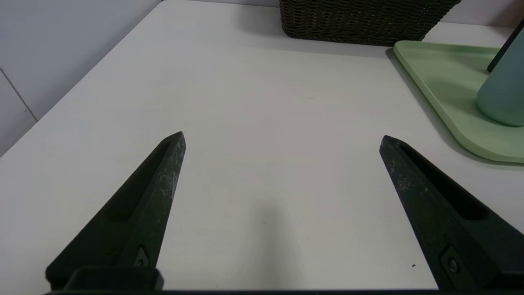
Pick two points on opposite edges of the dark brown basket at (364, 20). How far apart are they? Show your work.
Physical size ≈ 24.1 cm
Opposite edges: (281, 23), (437, 23)
Apparent size = 437 − 281 = 156 px
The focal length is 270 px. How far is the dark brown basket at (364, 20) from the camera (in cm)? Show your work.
Distance = focal length × physical size ÷ apparent size = 270 × 24.1 ÷ 156 = 41.7 cm
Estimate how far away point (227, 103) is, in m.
0.298
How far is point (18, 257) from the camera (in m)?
0.168
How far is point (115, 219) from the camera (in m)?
0.075
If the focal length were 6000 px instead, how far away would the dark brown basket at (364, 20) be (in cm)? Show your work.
Distance = focal length × physical size ÷ apparent size = 6000 × 24.1 ÷ 156 = 926.9 cm
